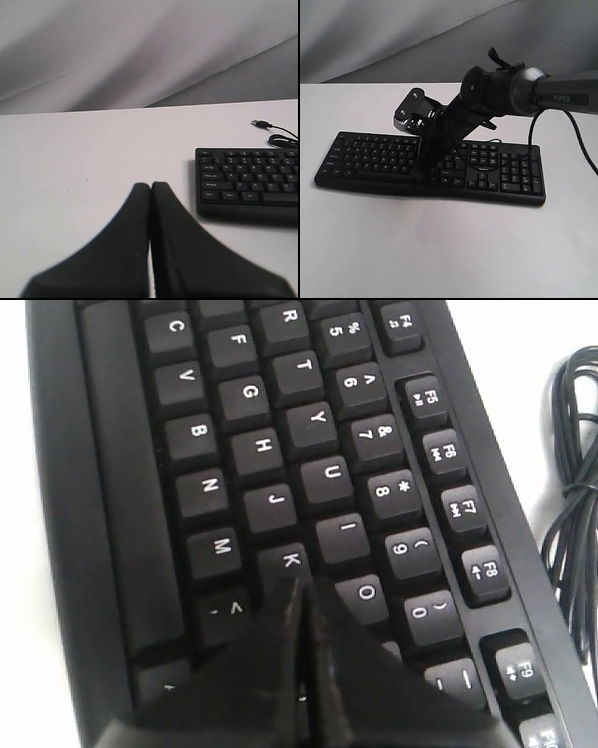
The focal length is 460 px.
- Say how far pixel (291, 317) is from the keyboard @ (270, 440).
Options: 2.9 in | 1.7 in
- 1.7 in
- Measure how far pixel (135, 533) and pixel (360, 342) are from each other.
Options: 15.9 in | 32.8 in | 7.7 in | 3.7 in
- 3.7 in
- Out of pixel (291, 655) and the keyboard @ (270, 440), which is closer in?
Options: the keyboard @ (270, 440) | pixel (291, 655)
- pixel (291, 655)
